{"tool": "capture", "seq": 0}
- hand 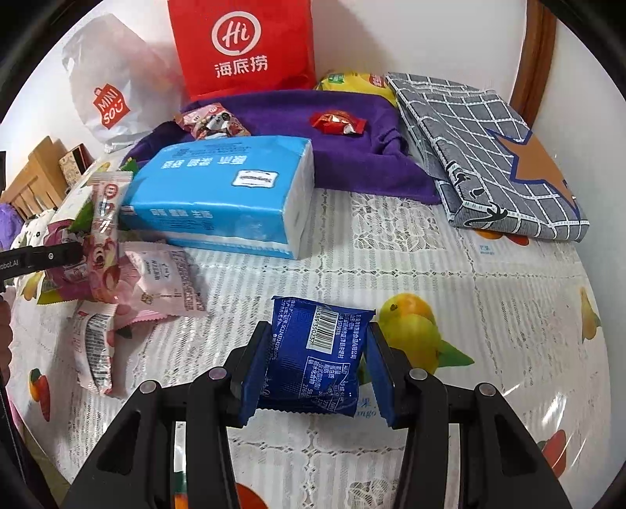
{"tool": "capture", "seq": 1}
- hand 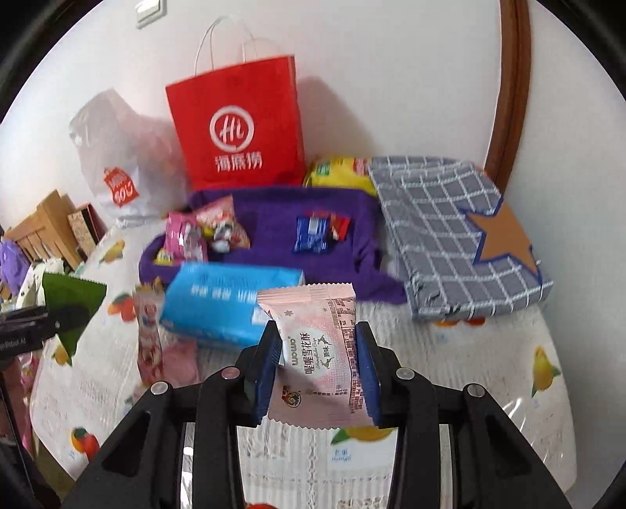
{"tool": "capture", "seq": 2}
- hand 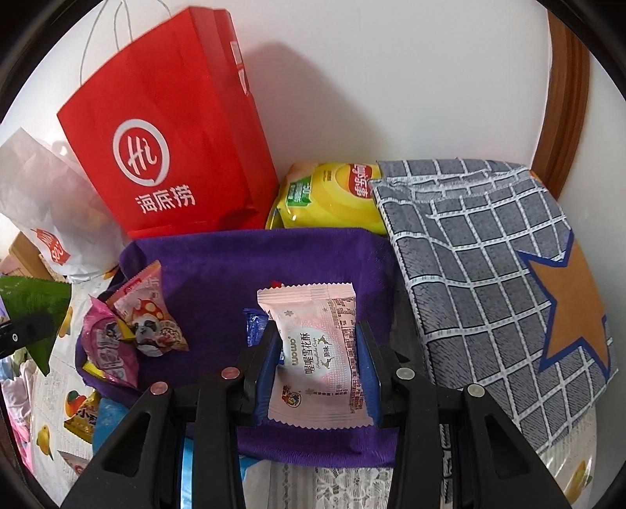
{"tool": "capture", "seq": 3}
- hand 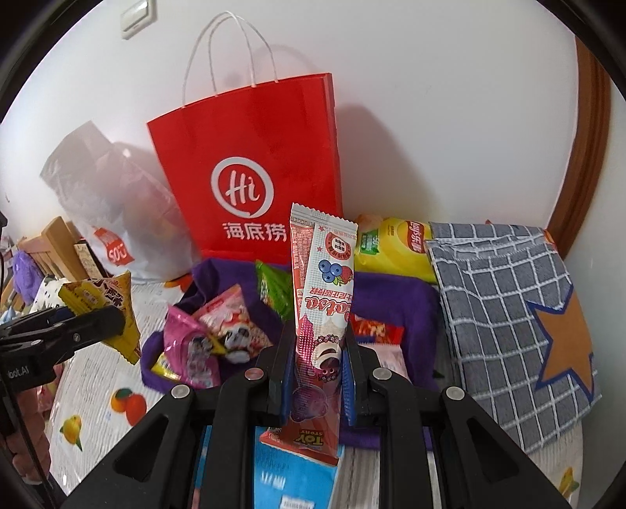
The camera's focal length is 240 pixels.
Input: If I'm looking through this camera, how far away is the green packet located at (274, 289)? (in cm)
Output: 29.1 cm
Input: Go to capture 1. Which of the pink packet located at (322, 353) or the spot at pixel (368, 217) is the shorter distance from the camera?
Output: the pink packet located at (322, 353)
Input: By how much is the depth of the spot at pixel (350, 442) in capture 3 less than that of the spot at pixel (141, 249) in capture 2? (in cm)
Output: 10.4 cm
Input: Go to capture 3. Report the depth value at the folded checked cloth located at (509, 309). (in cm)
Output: 24.9 cm
